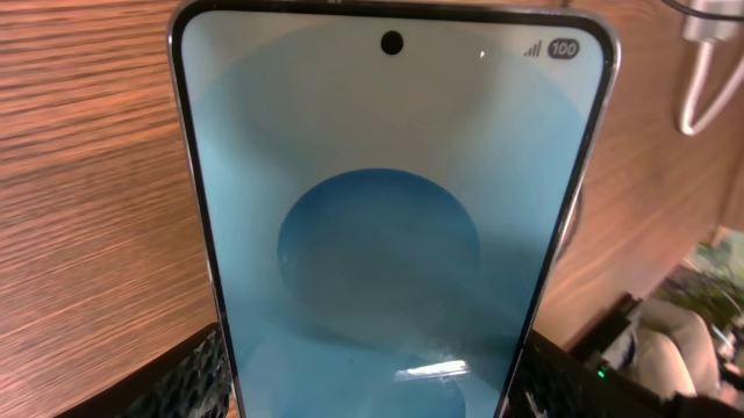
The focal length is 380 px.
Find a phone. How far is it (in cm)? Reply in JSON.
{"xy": [391, 121], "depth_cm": 6.3}
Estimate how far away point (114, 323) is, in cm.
13.1
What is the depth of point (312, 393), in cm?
9.0
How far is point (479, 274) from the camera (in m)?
0.08
